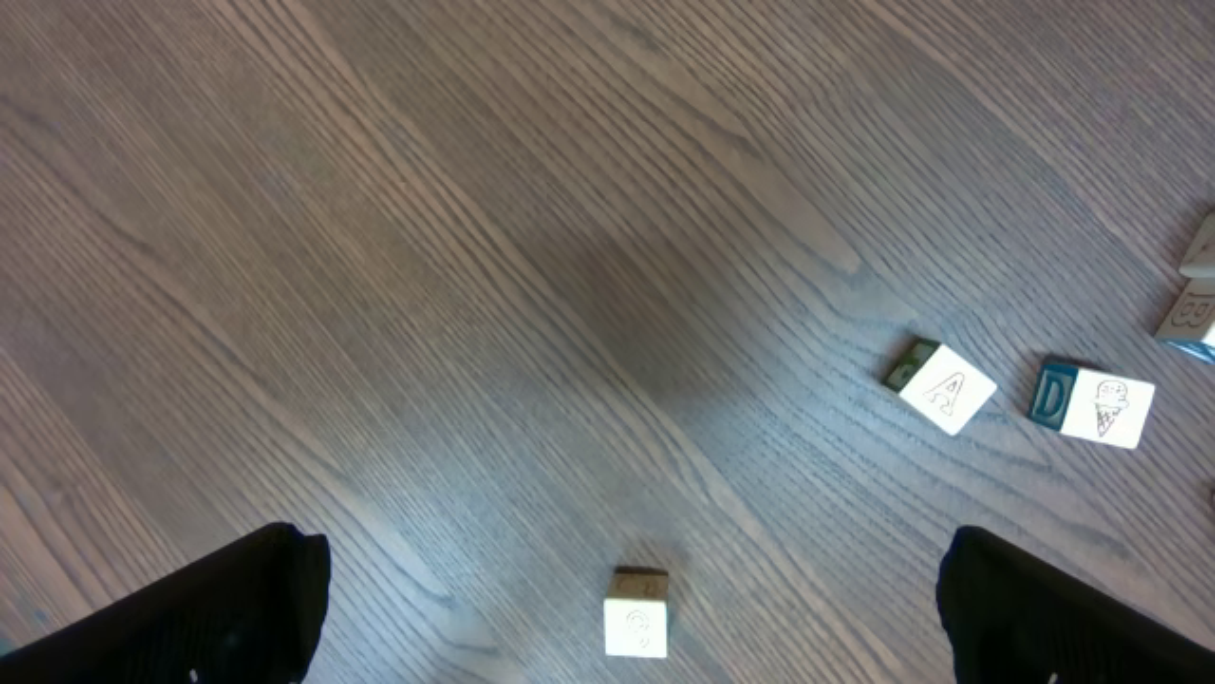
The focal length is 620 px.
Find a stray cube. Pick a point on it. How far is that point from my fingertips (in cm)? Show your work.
Where the fingertips would meet: pixel (603, 561), depth ≈ 9.5 cm
Stray cube: pixel (635, 605), depth ≈ 30.1 cm
Ahead = object depth − fingertip depth = 30.1 − 9.5 = 20.6 cm
Right of the fingertips ≈ 1.3 cm
Down from the fingertips ≈ 9.4 cm
Distance = √(ahead² + right² + down²) = √(20.6² + 1.3² + 9.4²) = 22.7 cm
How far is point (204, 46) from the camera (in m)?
0.340
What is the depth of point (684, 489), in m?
0.321
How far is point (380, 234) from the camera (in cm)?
33.3
